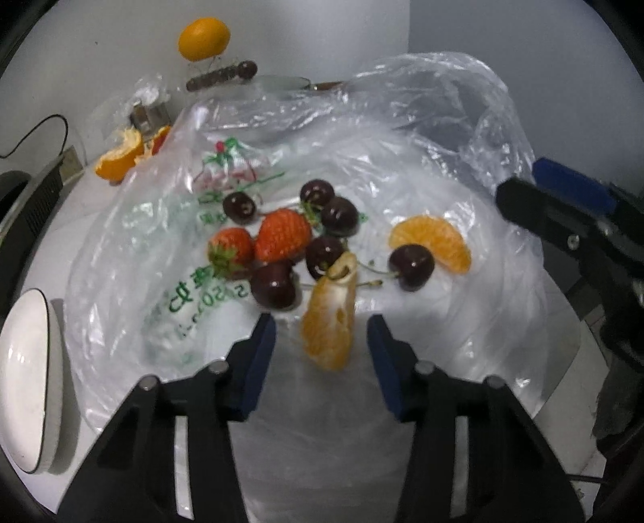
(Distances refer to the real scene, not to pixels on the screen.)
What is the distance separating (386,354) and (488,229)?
129 mm

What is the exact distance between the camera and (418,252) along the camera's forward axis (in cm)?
13.8

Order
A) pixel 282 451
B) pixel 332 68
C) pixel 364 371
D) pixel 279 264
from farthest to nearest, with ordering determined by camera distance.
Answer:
1. pixel 332 68
2. pixel 279 264
3. pixel 364 371
4. pixel 282 451

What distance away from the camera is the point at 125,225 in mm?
113

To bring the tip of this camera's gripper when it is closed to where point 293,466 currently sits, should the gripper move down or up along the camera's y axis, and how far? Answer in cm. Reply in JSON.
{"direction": "down", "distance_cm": 6.3}

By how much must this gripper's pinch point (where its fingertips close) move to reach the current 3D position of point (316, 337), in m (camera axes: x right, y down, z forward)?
(-0.002, 0.000, -0.025)

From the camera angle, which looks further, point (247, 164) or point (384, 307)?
point (247, 164)

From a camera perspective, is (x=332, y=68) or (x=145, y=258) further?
(x=332, y=68)

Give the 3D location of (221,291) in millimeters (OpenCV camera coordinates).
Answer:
(-64, 21, 150)

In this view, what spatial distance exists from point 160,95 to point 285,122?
36.8cm

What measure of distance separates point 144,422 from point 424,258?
0.500 ft

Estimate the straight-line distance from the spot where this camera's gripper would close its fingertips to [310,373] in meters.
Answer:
0.028

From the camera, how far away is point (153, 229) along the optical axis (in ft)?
0.406

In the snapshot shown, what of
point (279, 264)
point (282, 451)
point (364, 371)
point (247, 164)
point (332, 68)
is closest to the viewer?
point (282, 451)

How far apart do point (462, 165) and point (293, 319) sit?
17.1cm

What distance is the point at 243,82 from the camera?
0.258 m

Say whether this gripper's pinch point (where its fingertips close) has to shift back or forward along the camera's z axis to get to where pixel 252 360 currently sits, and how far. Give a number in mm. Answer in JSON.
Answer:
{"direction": "back", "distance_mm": 48}

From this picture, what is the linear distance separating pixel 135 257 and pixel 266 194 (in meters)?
0.117

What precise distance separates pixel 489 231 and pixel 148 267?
225 mm

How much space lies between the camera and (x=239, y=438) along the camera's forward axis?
95mm

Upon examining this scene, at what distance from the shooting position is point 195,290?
0.152 metres

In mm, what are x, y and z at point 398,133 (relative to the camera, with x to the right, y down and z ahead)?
(65, -106, 181)

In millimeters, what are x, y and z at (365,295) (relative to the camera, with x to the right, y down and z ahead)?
(27, 21, 147)

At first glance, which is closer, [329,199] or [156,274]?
[156,274]

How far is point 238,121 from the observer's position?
0.537 feet

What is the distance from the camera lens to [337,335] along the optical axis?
10.1 centimetres

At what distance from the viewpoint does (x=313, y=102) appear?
0.532ft
